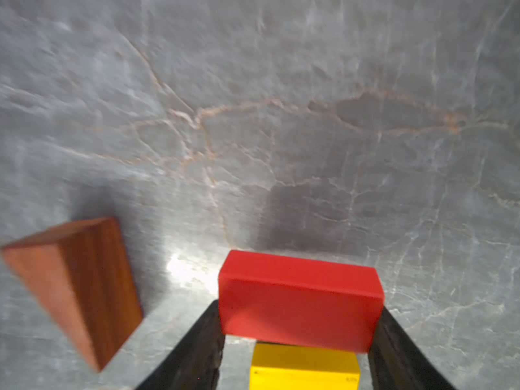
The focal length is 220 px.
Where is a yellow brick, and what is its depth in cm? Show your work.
Location: (287, 367)
Edges: (251, 366), (358, 366)
Size in the image = 358 − 251 = 107 px
Physical size ≈ 5.7 cm
Depth = focal length × physical size ÷ size in the image = 220 × 5.7 ÷ 107 = 11.7 cm
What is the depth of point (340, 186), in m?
0.110
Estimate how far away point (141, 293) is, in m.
0.120
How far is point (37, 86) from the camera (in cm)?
9.9
